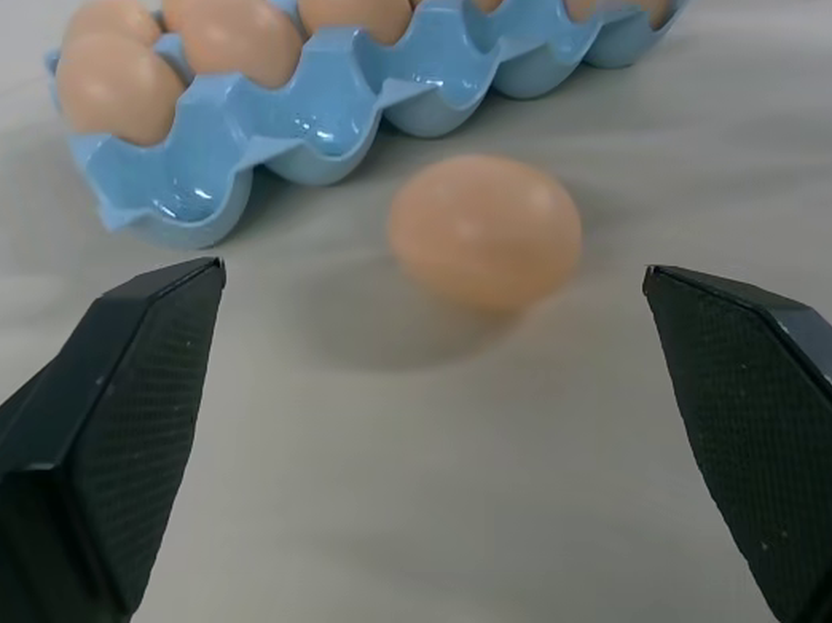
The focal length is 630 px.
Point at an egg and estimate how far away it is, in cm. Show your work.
Location: (485, 231)
Opposite edges: (391, 209), (578, 256)
Apparent size = sqrt((578 - 391)^2 + (256 - 209)^2) = 193 px
True size ≈ 5.2 cm
Depth = focal length * true size / apparent size = 630 * 5.2 / 193 = 17.0 cm
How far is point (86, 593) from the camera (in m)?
0.063
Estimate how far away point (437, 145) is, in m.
0.250
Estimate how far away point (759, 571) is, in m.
0.073
